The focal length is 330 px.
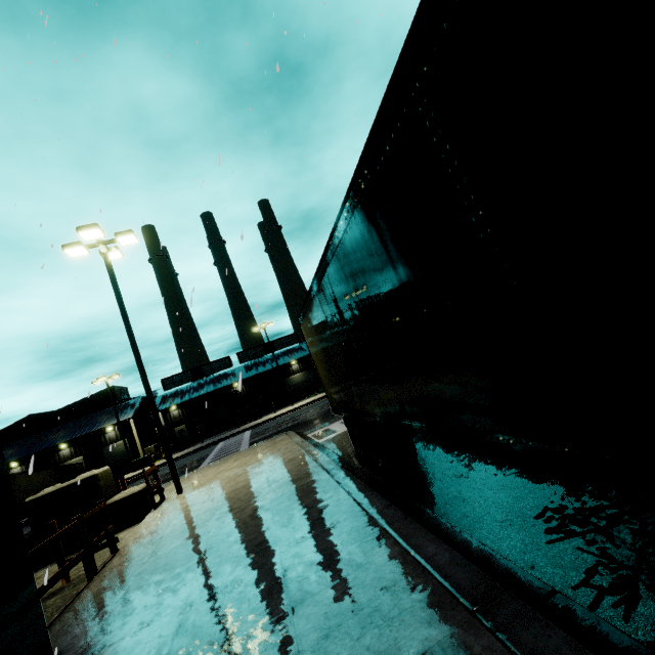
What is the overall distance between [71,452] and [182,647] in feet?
156

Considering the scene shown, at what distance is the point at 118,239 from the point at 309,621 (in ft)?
45.6

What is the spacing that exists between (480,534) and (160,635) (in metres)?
3.72

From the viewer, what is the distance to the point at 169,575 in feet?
16.7

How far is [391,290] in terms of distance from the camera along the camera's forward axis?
3.44 meters

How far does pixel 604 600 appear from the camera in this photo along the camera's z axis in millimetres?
2387

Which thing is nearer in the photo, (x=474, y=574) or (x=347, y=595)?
(x=474, y=574)

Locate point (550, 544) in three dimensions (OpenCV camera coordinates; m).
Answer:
(2.10, 2.05, 3.09)

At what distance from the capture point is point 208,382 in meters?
47.7

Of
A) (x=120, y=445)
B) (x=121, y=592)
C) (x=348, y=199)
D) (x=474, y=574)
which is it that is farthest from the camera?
(x=120, y=445)

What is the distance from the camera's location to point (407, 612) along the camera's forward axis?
2.62 meters

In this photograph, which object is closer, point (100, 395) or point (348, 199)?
point (348, 199)

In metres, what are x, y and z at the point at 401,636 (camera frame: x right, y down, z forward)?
(0.55, 2.29, 2.43)

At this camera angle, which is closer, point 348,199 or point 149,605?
point 348,199

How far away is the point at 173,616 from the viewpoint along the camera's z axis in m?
3.90

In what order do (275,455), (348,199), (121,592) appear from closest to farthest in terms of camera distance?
(348,199) → (121,592) → (275,455)

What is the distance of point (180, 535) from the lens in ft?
22.4

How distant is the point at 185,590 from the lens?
4426 mm

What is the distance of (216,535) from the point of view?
599cm

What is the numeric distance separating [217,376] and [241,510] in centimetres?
4505

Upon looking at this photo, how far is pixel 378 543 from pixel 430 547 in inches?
27.3

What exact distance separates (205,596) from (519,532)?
149 inches

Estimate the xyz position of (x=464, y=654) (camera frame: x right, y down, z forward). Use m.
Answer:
(0.88, 2.11, 2.12)
